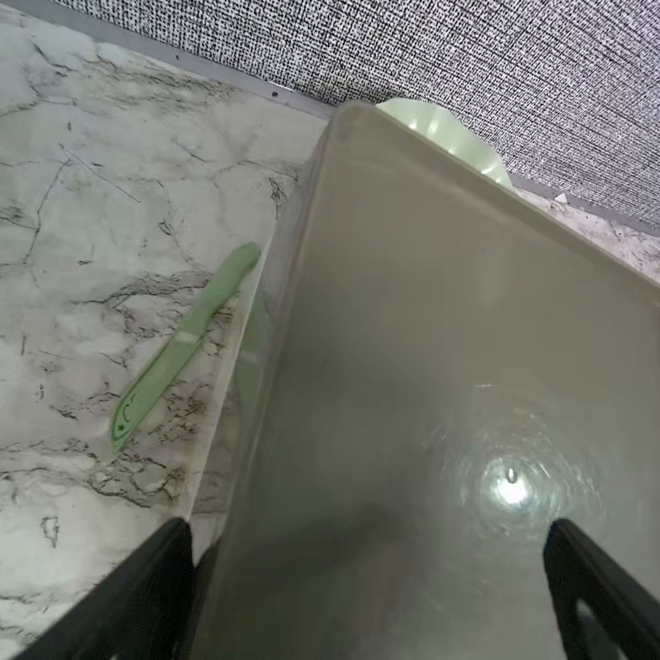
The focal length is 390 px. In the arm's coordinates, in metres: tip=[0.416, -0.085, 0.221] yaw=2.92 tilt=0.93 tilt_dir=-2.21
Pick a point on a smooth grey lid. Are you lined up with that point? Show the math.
Smooth grey lid: at (481, 398)
Going straight down, the gripper lands at: (335, 527)
Error right in the picture ≈ 0.053 m
Error up in the picture ≈ 0.035 m
Picture right, in the arm's axes = (cos(yaw), sin(yaw)) = (cos(2.92), sin(2.92)) = (-0.976, 0.220)
Picture up, in the arm's axes = (-sin(yaw), cos(yaw)) = (-0.220, -0.976)
Move = error right * picture right + error up * picture up = 0.053 * (-0.976, 0.220) + 0.035 * (-0.220, -0.976) = (-0.059, -0.023) m
Target = tip + move = (0.416, -0.085) + (-0.059, -0.023) = (0.357, -0.108) m
Length of the move = sqrt((-0.059)^2 + (-0.023)^2) = 0.063 m
Lined up (within 0.02 m)? 0.063 >= 0.02, so no
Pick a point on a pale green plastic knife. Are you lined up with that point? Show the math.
Pale green plastic knife: at (185, 342)
Going straight down, the gripper lands at: (335, 527)
Error right in the picture ≈ -0.031 m
Error up in the picture ≈ 0.093 m
Picture right, in the arm's axes = (cos(yaw), sin(yaw)) = (cos(2.92), sin(2.92)) = (-0.976, 0.220)
Picture up, in the arm's axes = (-sin(yaw), cos(yaw)) = (-0.220, -0.976)
Move = error right * picture right + error up * picture up = -0.031 * (-0.976, 0.220) + 0.093 * (-0.220, -0.976) = (0.010, -0.098) m
Target = tip + move = (0.416, -0.085) + (0.010, -0.098) = (0.426, -0.183) m
Length of the move = sqrt(0.010^2 + (-0.098)^2) = 0.099 m
Lined up (within 0.02 m)? 0.099 >= 0.02, so no
